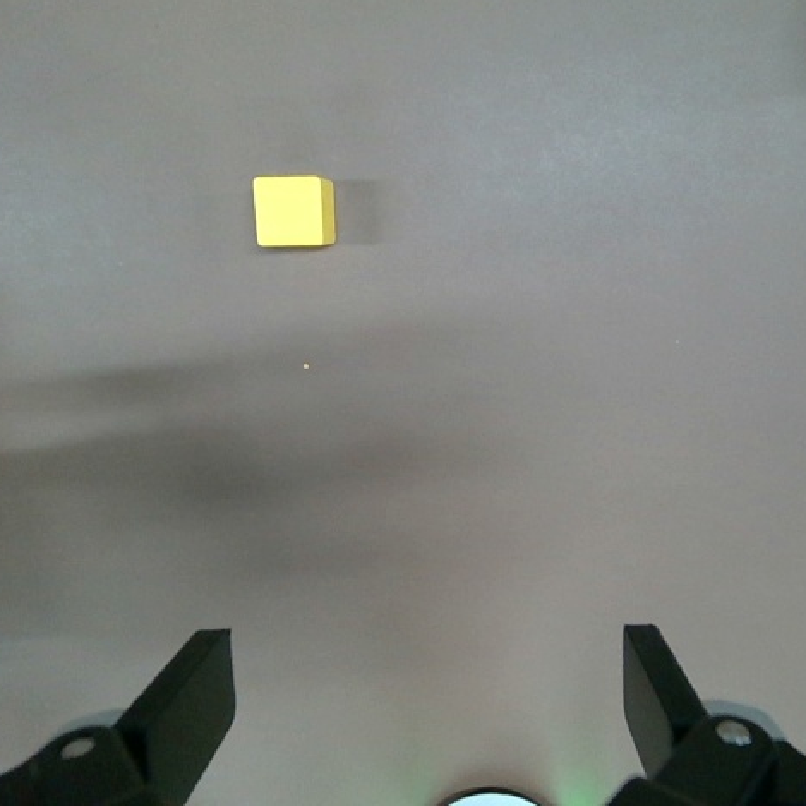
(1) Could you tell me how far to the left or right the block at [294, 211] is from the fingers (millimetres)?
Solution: 116 millimetres left
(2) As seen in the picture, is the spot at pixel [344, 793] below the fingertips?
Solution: yes
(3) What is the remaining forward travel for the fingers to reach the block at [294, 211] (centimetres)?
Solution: approx. 34.1 centimetres
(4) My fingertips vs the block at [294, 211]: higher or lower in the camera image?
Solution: lower
